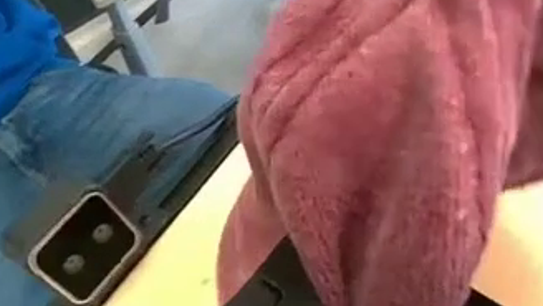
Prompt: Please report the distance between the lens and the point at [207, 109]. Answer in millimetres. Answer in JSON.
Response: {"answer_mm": 652}

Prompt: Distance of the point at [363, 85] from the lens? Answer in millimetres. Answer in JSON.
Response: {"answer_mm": 72}

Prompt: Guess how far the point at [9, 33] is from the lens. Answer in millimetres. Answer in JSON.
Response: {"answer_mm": 671}

